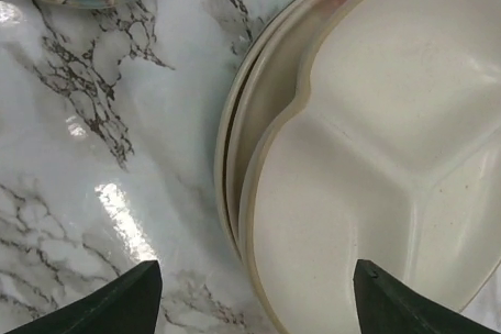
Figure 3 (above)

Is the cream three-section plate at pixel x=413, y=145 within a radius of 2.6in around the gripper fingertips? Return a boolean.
False

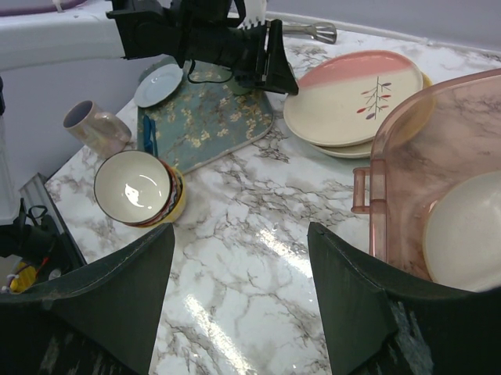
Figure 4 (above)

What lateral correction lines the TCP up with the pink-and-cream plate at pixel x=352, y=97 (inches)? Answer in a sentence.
The off-center distance of the pink-and-cream plate at pixel x=352, y=97 from the gripper centerline is 6.8in to the right.

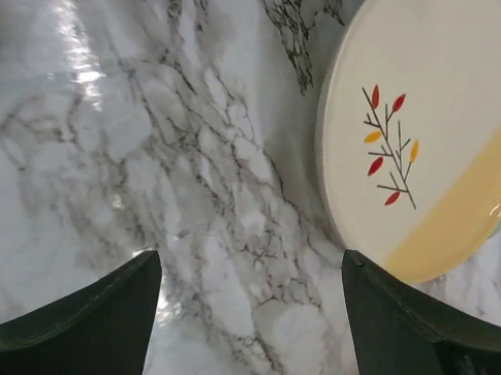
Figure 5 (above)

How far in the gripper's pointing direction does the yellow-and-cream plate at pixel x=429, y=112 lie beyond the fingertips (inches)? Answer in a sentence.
For the fingertips to be even with the yellow-and-cream plate at pixel x=429, y=112, the arm must advance 5.5in.

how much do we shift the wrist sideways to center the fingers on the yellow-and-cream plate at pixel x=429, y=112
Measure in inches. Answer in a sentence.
The left-right offset of the yellow-and-cream plate at pixel x=429, y=112 with respect to the end effector is 4.5in to the right.

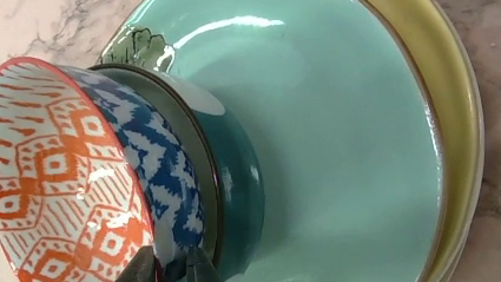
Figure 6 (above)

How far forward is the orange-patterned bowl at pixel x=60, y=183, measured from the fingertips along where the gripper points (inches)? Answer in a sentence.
Depth-wise, along the approach, the orange-patterned bowl at pixel x=60, y=183 lies in front of the fingers by 2.2in.

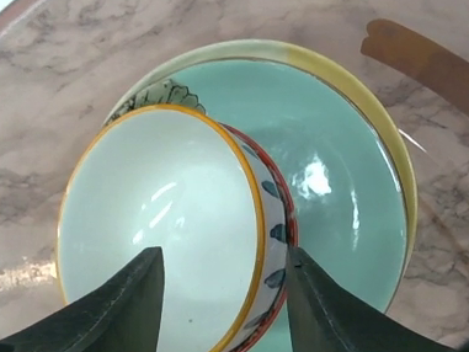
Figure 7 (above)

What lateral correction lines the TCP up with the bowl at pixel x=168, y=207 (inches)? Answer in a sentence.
The side offset from the fingertips to the bowl at pixel x=168, y=207 works out to 1.1in to the left.

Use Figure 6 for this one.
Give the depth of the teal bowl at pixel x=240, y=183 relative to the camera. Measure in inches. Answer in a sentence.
Along the camera's viewing axis, the teal bowl at pixel x=240, y=183 is 7.0in out.

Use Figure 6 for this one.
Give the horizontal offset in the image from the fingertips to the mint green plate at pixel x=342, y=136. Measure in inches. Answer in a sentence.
Compared with the fingertips, the mint green plate at pixel x=342, y=136 sits off to the side by 2.6in to the right.

